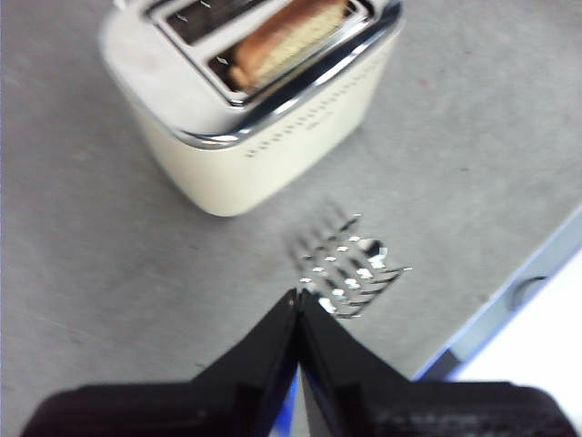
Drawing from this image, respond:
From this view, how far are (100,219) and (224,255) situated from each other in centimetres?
14.1

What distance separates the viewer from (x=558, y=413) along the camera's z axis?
0.05m

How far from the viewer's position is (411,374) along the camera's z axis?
0.44 meters

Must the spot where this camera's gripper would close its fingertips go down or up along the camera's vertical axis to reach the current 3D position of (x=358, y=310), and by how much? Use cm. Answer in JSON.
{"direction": "down", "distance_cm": 7.1}

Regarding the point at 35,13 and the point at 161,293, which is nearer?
the point at 161,293

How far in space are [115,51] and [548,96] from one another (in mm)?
557

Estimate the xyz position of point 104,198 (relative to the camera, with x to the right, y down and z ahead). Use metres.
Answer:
(-0.218, -0.024, 0.466)

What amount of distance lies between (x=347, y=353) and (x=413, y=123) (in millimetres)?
499

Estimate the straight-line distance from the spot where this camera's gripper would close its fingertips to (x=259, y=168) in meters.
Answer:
0.27

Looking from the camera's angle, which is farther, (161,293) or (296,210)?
(296,210)

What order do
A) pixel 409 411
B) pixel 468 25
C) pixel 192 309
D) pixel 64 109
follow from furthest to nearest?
pixel 468 25
pixel 64 109
pixel 192 309
pixel 409 411

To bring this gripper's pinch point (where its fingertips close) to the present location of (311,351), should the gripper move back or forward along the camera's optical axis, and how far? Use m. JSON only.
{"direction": "back", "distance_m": 0.028}

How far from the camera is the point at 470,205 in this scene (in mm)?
511

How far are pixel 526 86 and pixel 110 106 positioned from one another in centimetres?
55.6

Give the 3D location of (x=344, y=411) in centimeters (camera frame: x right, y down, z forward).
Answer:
(0.7, 3.0, 6.5)

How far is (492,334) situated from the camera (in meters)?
0.47

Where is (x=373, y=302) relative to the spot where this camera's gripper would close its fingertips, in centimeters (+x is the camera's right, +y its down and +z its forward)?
(8.3, 6.3, 33.5)

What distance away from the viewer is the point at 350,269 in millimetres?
468

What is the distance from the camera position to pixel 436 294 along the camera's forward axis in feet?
1.54

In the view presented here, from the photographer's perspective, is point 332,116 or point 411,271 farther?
point 411,271

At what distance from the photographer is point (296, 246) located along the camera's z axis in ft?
1.54

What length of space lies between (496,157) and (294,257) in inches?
11.68

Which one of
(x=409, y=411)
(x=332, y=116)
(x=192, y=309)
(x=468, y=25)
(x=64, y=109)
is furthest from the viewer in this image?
(x=468, y=25)

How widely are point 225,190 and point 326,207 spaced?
147mm

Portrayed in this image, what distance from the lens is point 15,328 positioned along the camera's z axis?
0.41m

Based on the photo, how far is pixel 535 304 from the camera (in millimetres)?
478

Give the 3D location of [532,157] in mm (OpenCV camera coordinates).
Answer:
(307, -81, 543)
